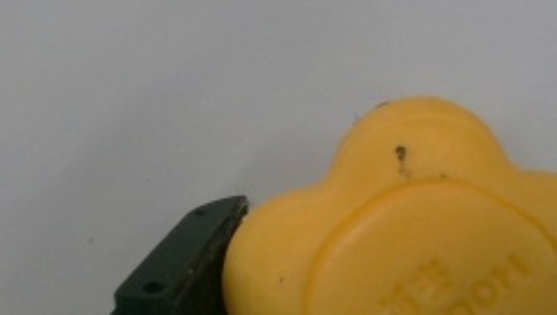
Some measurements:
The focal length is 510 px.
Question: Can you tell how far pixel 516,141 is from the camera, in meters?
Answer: 0.115m.

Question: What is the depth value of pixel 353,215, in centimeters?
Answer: 6.6cm.

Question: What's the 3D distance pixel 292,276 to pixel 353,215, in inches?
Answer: 0.5in.

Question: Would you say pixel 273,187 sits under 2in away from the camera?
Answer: No.

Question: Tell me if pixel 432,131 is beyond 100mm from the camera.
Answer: No.

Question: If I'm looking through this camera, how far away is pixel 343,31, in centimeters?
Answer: 13.3cm.

